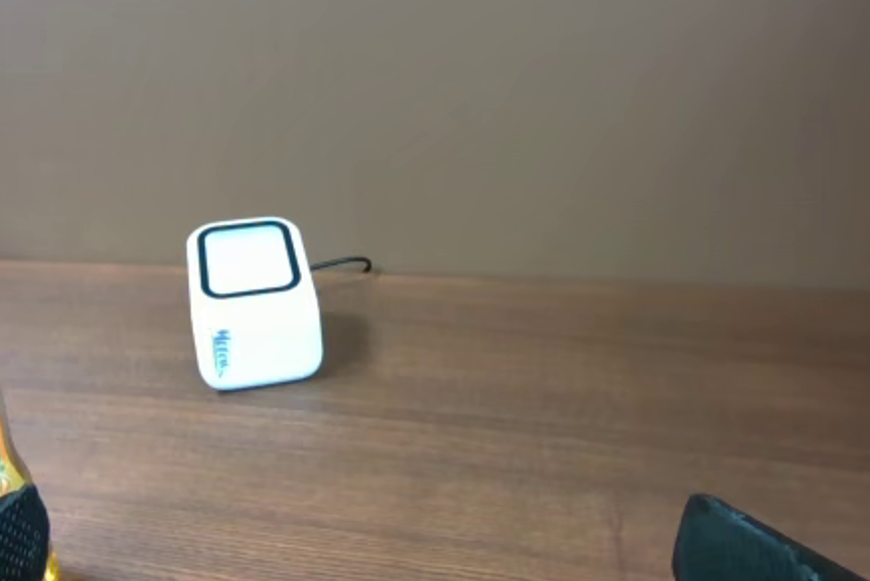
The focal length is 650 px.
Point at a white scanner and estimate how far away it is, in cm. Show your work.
Position in the image: (254, 298)
Edges: (192, 310), (315, 294)
Apparent size = √((315 - 192)² + (310 - 294)²) = 124 px
Physical size ≈ 8.9 cm
Distance = focal length × physical size / apparent size = 650 × 8.9 / 124 = 46.7 cm
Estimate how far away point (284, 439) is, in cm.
42.6
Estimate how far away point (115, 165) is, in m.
0.66
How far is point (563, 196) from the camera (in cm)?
59.4
